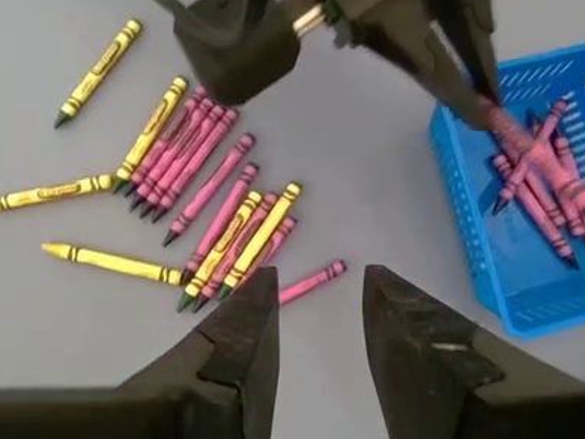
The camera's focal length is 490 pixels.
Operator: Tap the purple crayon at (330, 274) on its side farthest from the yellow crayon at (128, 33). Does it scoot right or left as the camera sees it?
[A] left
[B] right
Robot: A
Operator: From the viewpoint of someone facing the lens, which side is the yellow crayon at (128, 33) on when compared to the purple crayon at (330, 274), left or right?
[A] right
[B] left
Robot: A
